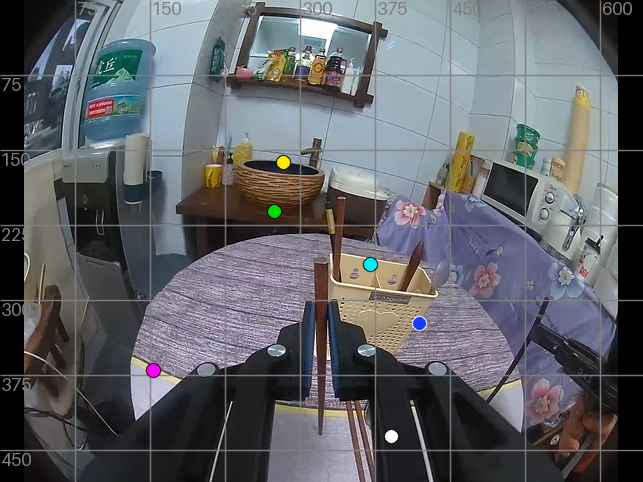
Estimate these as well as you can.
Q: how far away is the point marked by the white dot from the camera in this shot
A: roughly 4.0 cm
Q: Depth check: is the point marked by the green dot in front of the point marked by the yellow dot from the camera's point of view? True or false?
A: true
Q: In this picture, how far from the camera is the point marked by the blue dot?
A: roughly 42.8 cm
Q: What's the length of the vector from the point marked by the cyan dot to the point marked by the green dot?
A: roughly 59.6 cm
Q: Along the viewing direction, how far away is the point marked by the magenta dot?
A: roughly 22.3 cm
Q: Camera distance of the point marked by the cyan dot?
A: roughly 31.8 cm
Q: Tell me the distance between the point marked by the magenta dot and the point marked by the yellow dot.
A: roughly 106.4 cm
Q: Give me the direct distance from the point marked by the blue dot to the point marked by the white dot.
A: roughly 44.5 cm
